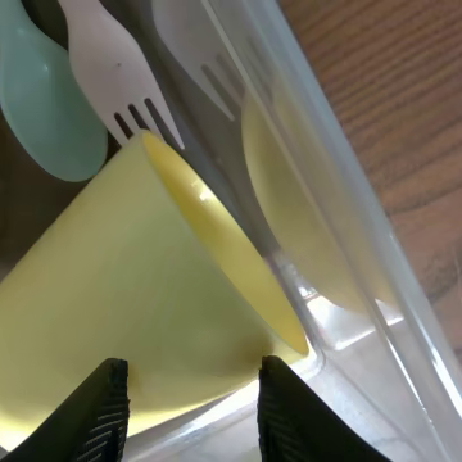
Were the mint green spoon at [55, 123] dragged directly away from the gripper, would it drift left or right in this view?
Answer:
Left
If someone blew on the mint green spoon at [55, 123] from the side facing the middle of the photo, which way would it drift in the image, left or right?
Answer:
Left
